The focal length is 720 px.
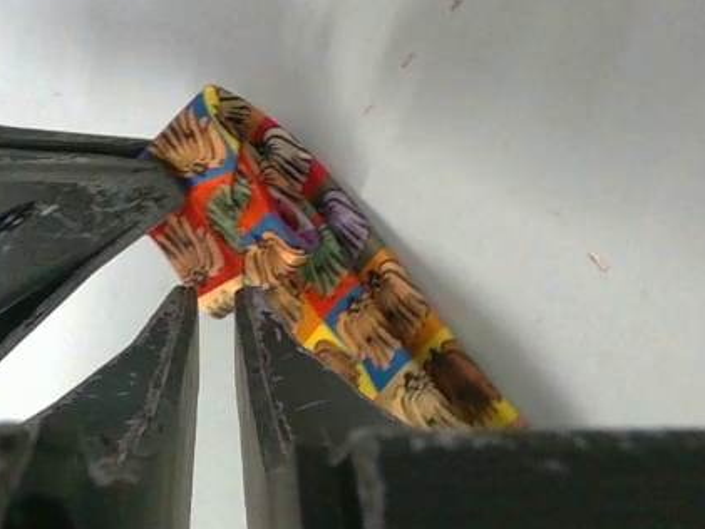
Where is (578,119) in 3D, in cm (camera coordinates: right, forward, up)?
(4.3, 14.7, 2.8)

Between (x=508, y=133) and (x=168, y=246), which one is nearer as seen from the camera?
(x=508, y=133)

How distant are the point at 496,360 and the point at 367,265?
0.035 metres

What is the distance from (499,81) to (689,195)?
0.134ft

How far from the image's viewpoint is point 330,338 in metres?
0.175

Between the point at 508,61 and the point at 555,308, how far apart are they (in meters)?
0.051

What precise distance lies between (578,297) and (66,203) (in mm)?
112

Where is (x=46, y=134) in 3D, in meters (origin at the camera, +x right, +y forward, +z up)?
(-0.073, 0.161, 0.031)

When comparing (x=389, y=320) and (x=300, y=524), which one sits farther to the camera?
(x=389, y=320)

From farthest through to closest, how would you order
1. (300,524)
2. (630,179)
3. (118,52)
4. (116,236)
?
1. (118,52)
2. (116,236)
3. (630,179)
4. (300,524)

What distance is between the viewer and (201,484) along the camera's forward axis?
0.225 m

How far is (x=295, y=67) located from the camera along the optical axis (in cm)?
17.9

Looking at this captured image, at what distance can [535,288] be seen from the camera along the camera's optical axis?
0.519 feet

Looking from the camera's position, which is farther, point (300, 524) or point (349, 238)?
point (349, 238)

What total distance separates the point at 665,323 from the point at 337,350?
0.068 m

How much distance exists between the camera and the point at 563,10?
14.5 cm

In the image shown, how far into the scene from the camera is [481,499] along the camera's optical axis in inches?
1.34

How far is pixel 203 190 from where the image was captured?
0.557 ft

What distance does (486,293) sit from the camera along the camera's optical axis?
6.46 inches

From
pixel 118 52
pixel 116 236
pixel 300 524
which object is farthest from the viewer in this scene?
pixel 118 52

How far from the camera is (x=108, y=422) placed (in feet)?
0.256

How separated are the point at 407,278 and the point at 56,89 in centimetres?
14.3

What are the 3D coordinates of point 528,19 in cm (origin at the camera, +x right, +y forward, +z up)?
(3.4, 14.8, 4.9)
